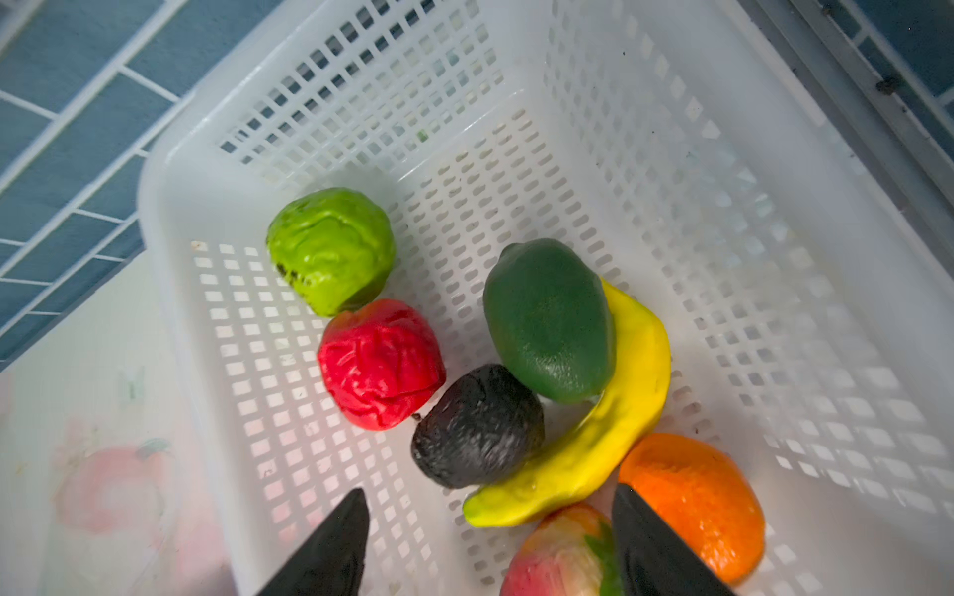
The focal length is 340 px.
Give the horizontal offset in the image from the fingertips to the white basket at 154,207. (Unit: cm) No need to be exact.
Left by 18 centimetres
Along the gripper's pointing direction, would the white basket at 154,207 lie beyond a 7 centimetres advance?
Yes
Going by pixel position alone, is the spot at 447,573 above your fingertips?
No
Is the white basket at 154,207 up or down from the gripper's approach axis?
Up
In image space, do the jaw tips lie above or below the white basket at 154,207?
Below
